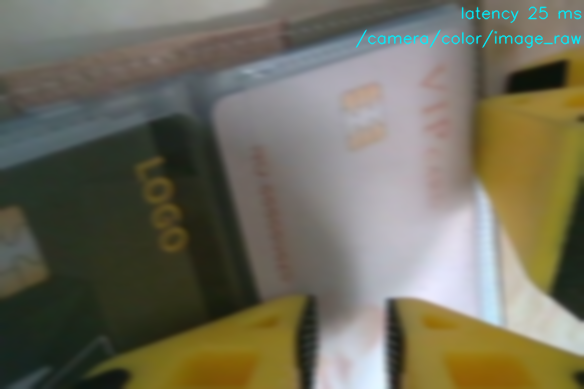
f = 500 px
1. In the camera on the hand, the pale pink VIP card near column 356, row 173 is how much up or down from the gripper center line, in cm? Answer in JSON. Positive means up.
{"up_cm": 2.4}
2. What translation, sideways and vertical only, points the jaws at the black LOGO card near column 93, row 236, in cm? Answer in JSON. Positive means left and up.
{"left_cm": 3.6, "up_cm": 3.0}
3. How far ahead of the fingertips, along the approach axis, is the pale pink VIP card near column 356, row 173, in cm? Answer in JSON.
{"result_cm": 1.4}
